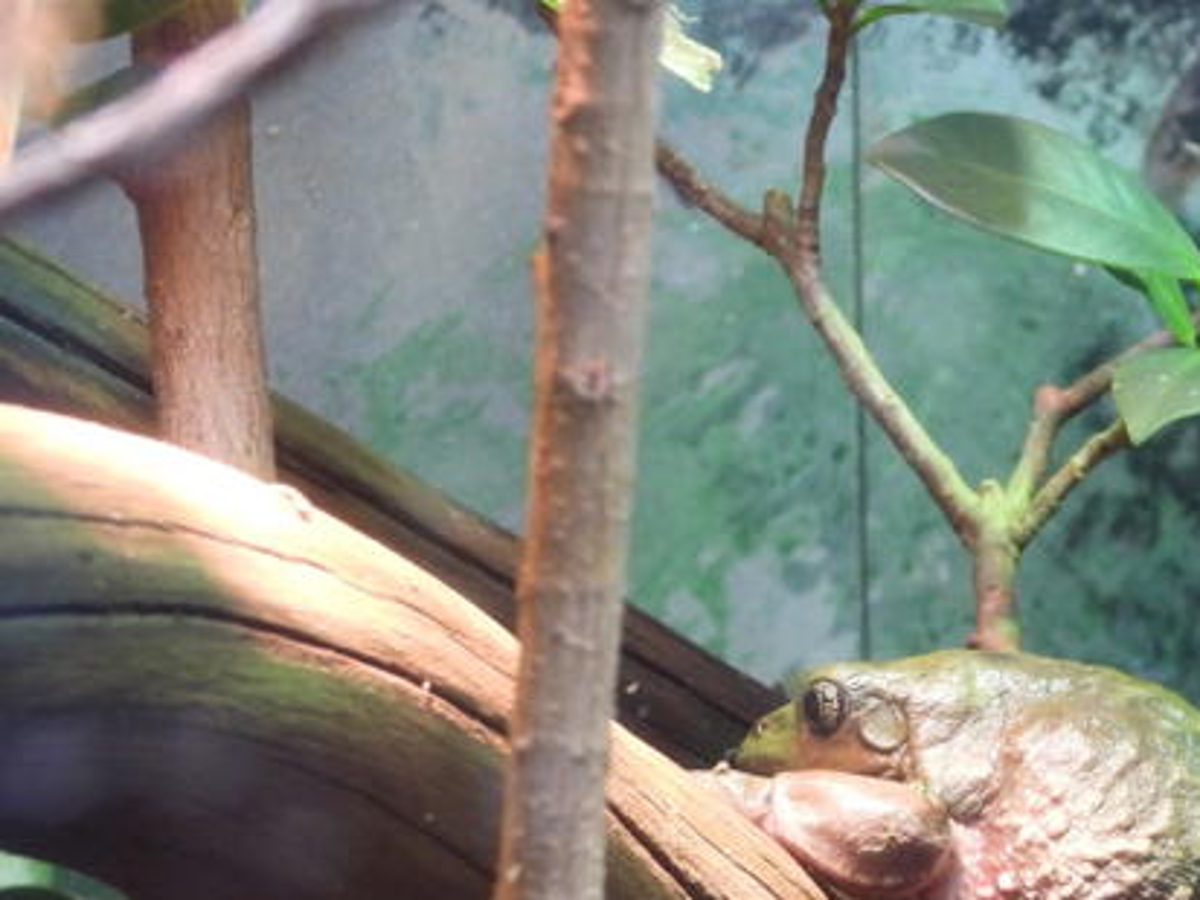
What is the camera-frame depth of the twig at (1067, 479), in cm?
156.0
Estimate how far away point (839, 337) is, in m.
1.561
